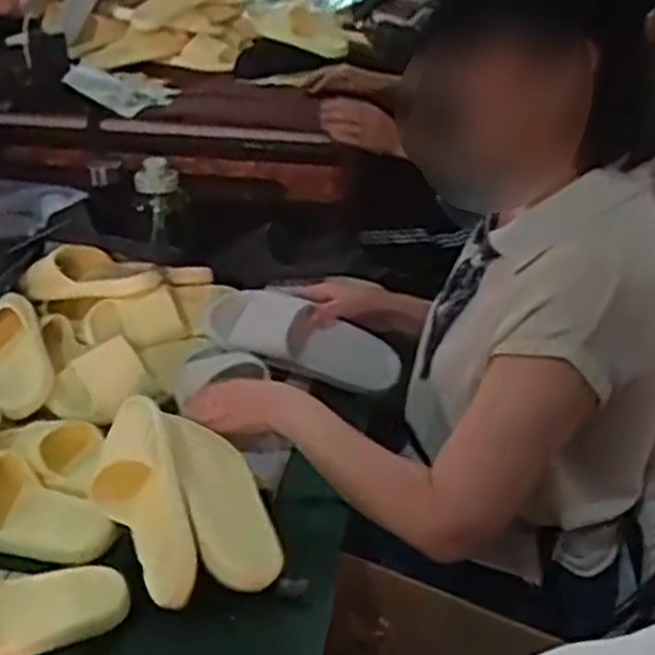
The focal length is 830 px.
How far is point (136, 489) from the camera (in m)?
0.78
